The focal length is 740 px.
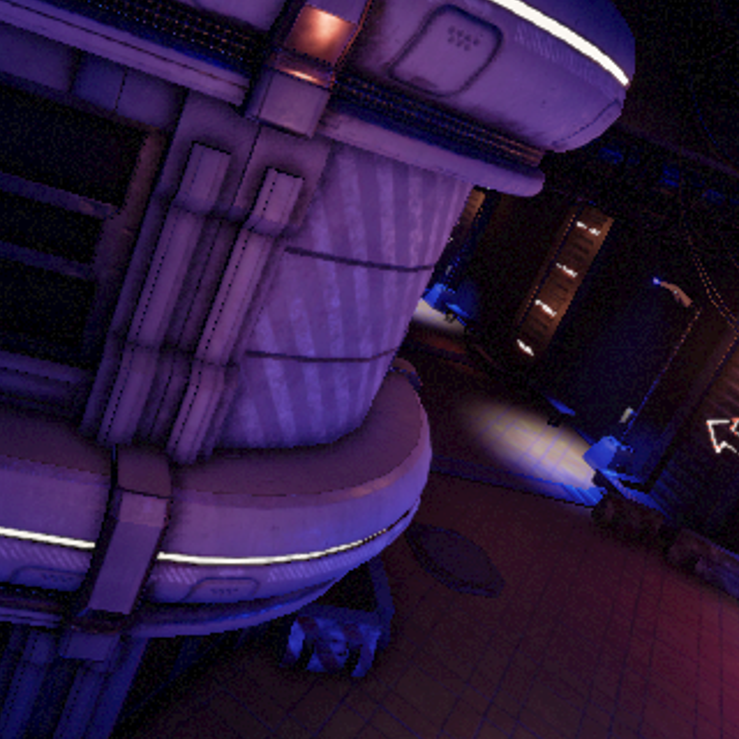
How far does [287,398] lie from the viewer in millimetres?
6944

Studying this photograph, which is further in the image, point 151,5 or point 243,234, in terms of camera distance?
point 243,234

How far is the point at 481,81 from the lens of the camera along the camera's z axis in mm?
5164

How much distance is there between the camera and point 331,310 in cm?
669

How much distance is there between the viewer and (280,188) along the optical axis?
5.42m

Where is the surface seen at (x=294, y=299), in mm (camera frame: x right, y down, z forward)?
(-686, -631, 6357)

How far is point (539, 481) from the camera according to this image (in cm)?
2187

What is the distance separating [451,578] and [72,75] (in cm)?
1274

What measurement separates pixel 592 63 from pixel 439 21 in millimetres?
1619

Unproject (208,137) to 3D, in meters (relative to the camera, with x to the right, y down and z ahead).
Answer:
(-1.19, -1.72, 5.19)

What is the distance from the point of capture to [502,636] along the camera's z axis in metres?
14.7

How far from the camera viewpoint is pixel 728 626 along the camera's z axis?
19101 mm

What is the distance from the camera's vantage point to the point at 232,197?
5.46 m

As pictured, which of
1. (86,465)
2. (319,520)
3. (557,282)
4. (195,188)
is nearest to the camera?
(195,188)

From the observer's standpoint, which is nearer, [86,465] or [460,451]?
[86,465]

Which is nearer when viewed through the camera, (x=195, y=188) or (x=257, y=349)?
(x=195, y=188)

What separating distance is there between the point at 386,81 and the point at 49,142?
2597 millimetres

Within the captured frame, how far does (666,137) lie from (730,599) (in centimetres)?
1166

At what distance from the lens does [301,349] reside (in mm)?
6724

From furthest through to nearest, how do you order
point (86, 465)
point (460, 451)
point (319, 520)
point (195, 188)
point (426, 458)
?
point (460, 451)
point (426, 458)
point (319, 520)
point (86, 465)
point (195, 188)

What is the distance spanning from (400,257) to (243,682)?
703 cm

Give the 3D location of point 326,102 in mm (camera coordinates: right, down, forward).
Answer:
(-299, -1757, 4712)

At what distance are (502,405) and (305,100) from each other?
22.9 metres
